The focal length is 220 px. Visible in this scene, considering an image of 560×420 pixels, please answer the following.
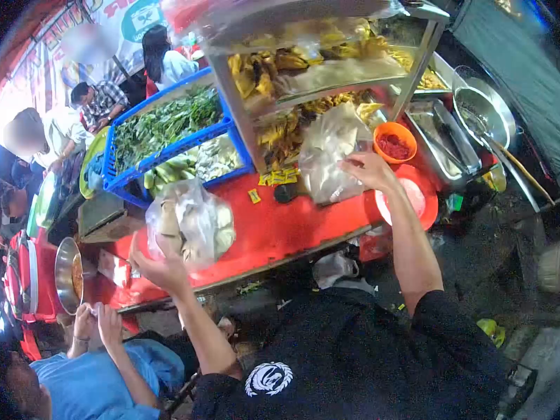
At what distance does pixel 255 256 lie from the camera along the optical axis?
0.612m

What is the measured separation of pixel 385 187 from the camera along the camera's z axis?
39.9 centimetres

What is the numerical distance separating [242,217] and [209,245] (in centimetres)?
14.3

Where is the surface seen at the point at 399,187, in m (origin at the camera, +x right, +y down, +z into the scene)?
(0.240, -0.046, 0.384)

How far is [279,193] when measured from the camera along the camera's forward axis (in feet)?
2.054

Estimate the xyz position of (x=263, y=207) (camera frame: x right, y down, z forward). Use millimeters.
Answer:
(-48, -7, 637)

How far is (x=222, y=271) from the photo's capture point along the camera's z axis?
61.6 centimetres

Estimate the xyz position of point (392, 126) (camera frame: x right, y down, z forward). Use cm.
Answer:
(38.1, -28.8, 62.3)

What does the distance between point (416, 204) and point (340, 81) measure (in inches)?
16.52

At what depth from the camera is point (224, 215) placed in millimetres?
580

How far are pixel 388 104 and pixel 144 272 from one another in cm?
94.5

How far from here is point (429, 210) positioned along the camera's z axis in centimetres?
56.0

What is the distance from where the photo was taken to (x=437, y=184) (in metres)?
0.586

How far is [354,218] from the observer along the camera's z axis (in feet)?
2.011

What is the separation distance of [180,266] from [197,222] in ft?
0.501

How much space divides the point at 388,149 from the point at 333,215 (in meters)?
0.295

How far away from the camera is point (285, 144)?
2.059ft
